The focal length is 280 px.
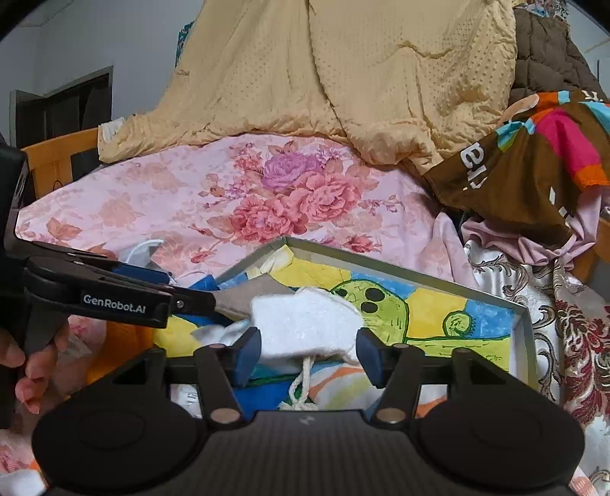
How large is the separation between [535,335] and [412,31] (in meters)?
0.936

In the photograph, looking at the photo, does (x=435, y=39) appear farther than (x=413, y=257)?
Yes

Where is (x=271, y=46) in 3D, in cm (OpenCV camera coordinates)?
(-11.4, -67.7, 68.2)

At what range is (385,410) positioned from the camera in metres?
0.056

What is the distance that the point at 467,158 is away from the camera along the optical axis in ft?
1.509

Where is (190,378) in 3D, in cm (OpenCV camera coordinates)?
(-4.0, 3.9, 8.5)

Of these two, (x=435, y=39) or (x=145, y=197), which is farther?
(x=435, y=39)

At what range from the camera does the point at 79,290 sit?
100mm

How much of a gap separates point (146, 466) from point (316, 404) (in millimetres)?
184

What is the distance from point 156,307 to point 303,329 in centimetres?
11.5

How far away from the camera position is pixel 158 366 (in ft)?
0.234

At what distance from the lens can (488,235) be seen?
400 millimetres

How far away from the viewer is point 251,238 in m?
0.463

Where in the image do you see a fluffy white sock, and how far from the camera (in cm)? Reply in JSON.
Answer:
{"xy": [305, 324], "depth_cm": 21.6}

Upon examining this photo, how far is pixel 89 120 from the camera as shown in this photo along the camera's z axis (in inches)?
45.41

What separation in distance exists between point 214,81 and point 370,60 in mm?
509

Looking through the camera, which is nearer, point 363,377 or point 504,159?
point 363,377

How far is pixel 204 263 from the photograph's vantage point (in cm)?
39.5
